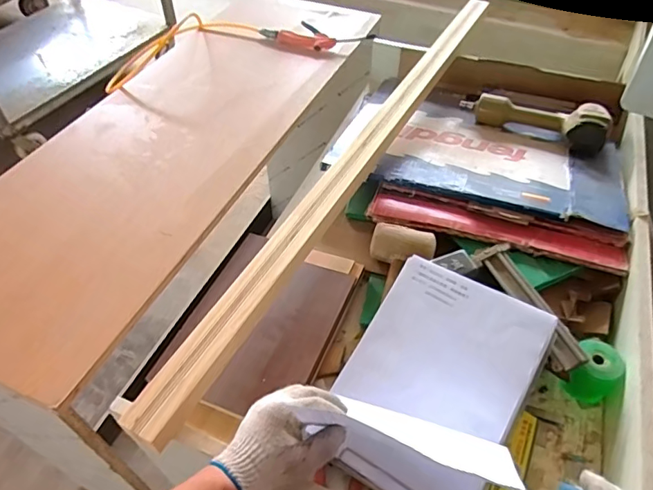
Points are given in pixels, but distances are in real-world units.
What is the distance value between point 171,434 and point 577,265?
0.620 meters

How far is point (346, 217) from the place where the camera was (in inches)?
34.39

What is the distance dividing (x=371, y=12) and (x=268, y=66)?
41.6 centimetres

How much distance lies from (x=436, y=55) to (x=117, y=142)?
2.177 ft

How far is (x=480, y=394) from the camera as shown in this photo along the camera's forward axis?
1.986 ft

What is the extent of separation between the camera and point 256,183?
200.2 centimetres

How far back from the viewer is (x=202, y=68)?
3.552 ft

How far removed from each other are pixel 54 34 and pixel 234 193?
7.204ft

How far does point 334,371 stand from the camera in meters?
0.691

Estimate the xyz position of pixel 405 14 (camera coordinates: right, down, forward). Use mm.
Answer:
(216, -626, 1315)

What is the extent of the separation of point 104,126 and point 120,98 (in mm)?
100

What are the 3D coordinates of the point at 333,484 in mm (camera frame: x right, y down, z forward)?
(8, 296, 596)

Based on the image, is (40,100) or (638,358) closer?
(638,358)

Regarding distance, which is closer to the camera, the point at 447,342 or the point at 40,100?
the point at 447,342

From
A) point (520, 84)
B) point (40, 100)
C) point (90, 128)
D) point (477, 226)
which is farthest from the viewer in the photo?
point (40, 100)

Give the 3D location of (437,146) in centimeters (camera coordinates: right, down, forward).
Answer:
(21.3, -18.9, 92.6)

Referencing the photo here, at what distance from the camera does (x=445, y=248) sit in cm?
77.3

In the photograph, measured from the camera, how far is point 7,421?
0.950 meters

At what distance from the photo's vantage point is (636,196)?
797mm

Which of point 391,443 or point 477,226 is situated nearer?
point 391,443

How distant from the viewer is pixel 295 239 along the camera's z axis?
686 millimetres

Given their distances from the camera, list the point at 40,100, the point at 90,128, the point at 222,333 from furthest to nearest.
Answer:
the point at 40,100 > the point at 90,128 > the point at 222,333

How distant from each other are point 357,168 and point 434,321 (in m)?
0.284
